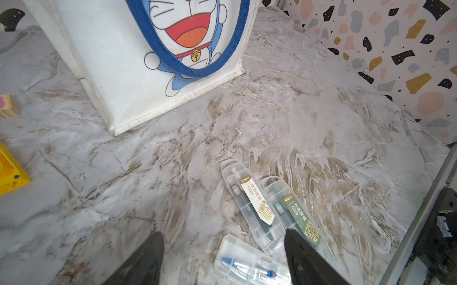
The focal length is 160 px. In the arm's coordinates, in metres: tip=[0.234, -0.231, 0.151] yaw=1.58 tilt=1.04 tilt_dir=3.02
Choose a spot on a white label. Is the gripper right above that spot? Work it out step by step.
White label: pixel (250, 187)
Going straight down, the gripper lands at: (204, 247)
Gap right in the image ≈ 0.064 m
Gap up in the image ≈ 0.074 m
Image right, in the arm's axes = (cos(yaw), sin(yaw)) = (cos(1.58), sin(1.58)) = (-0.009, 1.000)
Image up, in the arm's axes = (-sin(yaw), cos(yaw)) = (-1.000, -0.009)
Move = gap right * image right + gap up * image up = 0.064 * (-0.009, 1.000) + 0.074 * (-1.000, -0.009) = (-0.075, 0.063) m
New position = tip + move = (0.234, -0.231) + (-0.075, 0.063) = (0.159, -0.168) m
Distance to move = sqrt((-0.075)^2 + 0.063^2) = 0.098 m
Lined up (within 0.02 m)? 0.098 >= 0.02, so no
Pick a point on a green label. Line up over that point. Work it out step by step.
Green label: pixel (307, 227)
Going straight down, the gripper lands at: (204, 247)
Gap right in the image ≈ 0.147 m
Gap up in the image ≈ 0.024 m
Image right, in the arm's axes = (cos(yaw), sin(yaw)) = (cos(1.58), sin(1.58)) = (-0.009, 1.000)
Image up, in the arm's axes = (-sin(yaw), cos(yaw)) = (-1.000, -0.009)
Move = gap right * image right + gap up * image up = 0.147 * (-0.009, 1.000) + 0.024 * (-1.000, -0.009) = (-0.025, 0.147) m
New position = tip + move = (0.234, -0.231) + (-0.025, 0.147) = (0.209, -0.084) m
Distance to move = sqrt((-0.025)^2 + 0.147^2) = 0.149 m
Lined up before the move (within 0.02 m)? 0.149 >= 0.02, so no
